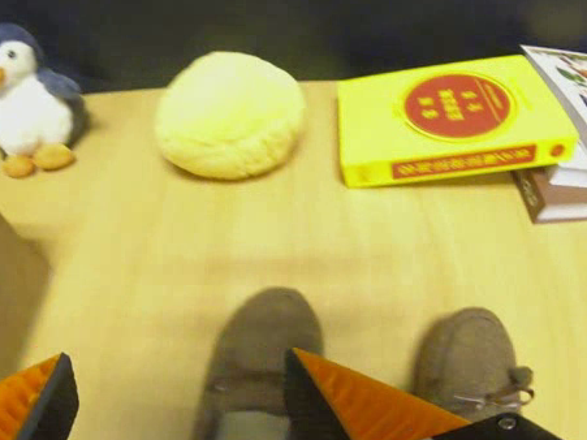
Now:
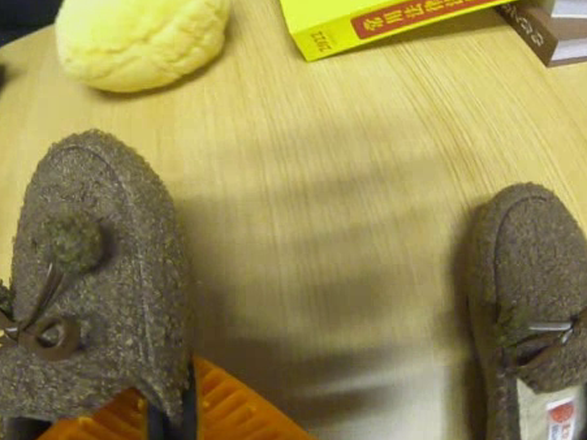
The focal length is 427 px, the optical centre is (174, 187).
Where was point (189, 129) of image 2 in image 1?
[245, 220]
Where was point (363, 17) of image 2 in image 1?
[401, 163]
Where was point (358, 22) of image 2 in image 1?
[395, 167]
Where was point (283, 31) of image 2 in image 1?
[335, 156]
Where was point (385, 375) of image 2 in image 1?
hidden
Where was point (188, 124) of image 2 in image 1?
[244, 216]
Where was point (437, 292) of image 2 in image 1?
[399, 366]
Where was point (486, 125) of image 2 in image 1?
[467, 261]
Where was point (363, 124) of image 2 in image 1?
[376, 243]
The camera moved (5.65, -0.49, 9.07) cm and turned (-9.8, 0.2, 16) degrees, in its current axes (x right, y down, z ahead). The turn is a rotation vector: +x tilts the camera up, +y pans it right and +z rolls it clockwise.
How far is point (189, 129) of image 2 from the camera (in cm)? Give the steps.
In image 1: (245, 220)
Lens distortion: too large to triangulate
Depth by eye ≈ 35.8 cm
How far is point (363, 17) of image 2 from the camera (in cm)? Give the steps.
In image 1: (401, 163)
Lens distortion: too large to triangulate
Depth by eye ≈ 29.5 cm
